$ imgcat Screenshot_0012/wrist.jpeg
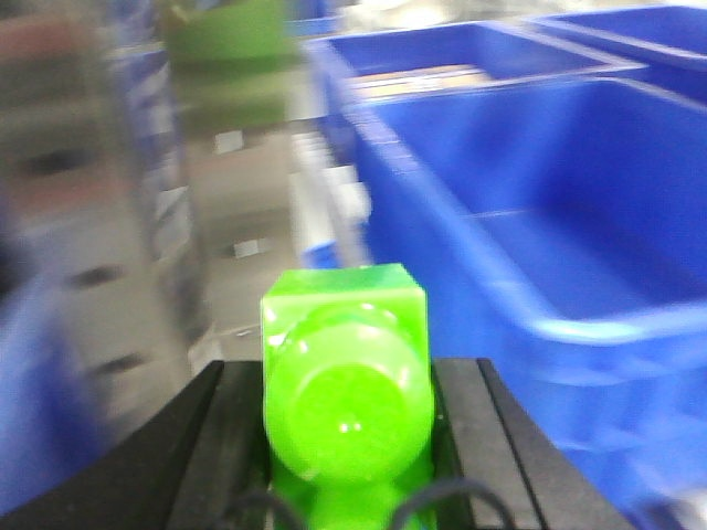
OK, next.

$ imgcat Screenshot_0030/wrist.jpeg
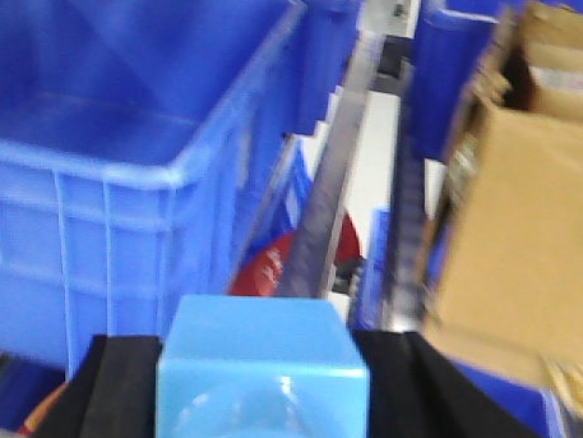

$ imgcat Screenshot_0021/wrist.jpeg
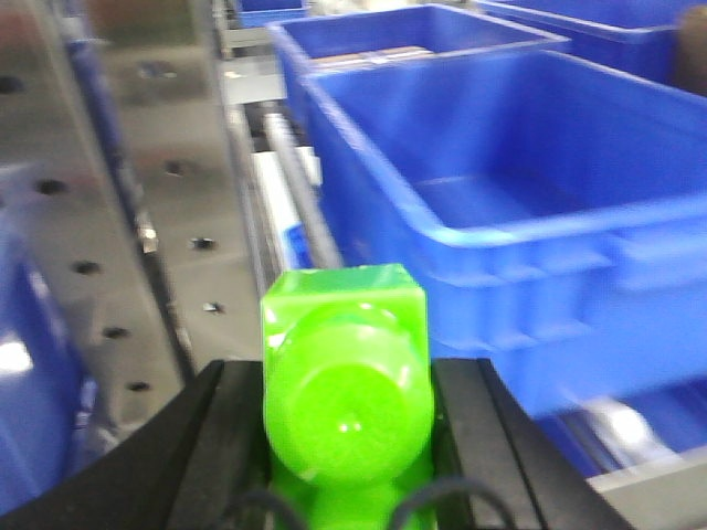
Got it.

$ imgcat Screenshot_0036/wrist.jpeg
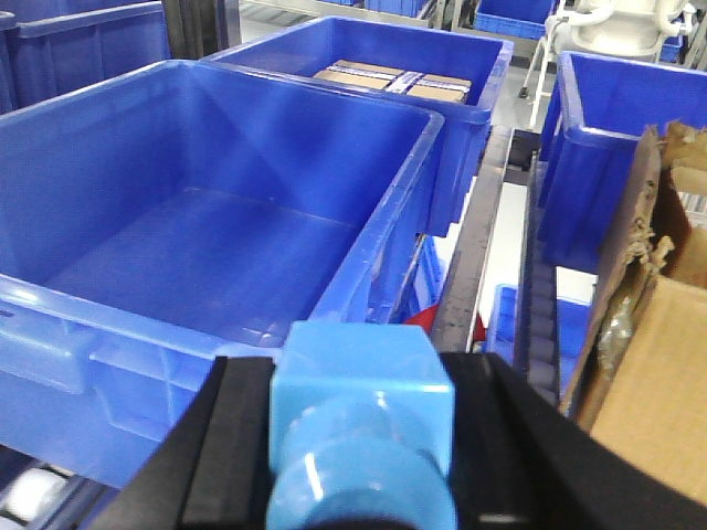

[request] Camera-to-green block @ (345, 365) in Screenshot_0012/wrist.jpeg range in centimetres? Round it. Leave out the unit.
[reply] 9
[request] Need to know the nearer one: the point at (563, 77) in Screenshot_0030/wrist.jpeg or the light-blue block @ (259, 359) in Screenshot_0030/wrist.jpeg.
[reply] light-blue block @ (259, 359) in Screenshot_0030/wrist.jpeg
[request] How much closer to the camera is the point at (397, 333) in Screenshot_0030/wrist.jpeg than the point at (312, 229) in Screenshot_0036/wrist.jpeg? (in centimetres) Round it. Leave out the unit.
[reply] 54
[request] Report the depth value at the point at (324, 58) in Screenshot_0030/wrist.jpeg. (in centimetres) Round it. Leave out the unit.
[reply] 71
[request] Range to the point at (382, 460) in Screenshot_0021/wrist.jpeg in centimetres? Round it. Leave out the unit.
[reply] 9
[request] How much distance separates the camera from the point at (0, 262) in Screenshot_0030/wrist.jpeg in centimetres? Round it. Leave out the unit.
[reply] 38
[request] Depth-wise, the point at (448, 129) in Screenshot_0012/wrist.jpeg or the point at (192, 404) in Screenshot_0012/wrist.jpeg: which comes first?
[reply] point at (192, 404) in Screenshot_0012/wrist.jpeg
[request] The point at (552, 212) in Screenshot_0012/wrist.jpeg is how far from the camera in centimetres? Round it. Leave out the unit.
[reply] 68
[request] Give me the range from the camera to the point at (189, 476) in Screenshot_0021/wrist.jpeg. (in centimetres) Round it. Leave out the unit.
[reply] 8
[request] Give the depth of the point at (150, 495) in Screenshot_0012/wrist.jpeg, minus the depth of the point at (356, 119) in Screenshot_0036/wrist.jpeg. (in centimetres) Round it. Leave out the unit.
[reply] -53
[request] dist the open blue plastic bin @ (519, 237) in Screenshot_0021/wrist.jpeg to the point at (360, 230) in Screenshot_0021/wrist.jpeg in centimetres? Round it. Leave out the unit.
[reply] 20
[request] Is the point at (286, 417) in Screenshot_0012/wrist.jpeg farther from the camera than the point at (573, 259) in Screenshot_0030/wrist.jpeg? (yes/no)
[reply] No.
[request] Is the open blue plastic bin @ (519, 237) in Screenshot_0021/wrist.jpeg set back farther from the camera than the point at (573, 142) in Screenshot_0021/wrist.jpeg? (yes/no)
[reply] No.
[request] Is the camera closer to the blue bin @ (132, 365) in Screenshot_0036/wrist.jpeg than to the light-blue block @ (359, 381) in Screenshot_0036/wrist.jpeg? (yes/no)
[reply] No.
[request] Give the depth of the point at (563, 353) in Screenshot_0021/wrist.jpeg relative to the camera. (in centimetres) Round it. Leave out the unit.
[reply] 35
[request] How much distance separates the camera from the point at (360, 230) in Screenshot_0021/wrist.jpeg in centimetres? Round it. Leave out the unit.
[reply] 47
